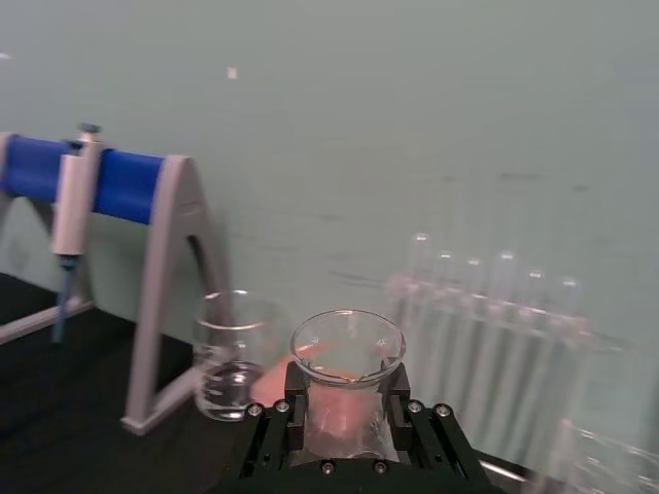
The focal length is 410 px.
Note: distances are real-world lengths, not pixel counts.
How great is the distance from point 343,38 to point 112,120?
34.5 centimetres

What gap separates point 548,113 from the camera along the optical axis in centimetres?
32.6

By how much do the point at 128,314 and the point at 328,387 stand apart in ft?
1.894

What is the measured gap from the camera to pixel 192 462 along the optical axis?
37.8 centimetres

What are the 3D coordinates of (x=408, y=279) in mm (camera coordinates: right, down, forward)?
(78, 31, 389)

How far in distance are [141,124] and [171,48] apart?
10.6 cm

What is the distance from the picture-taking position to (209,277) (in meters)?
0.468

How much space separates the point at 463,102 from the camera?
35.1cm

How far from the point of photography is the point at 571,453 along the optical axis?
0.336m

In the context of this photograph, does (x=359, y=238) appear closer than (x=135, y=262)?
Yes

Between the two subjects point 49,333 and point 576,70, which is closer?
point 576,70

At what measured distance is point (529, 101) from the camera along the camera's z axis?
329mm

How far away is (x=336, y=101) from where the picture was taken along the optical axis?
401 mm

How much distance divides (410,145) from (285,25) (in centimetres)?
17.7

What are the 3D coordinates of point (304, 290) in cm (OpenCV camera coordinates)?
(-2.6, 5.1, 47.2)

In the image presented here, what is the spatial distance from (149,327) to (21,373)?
0.221 metres

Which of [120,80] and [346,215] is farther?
[120,80]

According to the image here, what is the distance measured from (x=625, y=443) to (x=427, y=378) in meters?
0.178

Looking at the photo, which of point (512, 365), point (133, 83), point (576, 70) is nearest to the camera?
point (576, 70)

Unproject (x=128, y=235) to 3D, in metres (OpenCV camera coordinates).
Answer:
(-0.289, -0.017, 0.587)

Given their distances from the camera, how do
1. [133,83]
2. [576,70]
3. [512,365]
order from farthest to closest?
[133,83] → [512,365] → [576,70]

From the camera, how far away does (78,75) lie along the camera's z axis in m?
0.551

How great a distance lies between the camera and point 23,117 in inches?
24.67
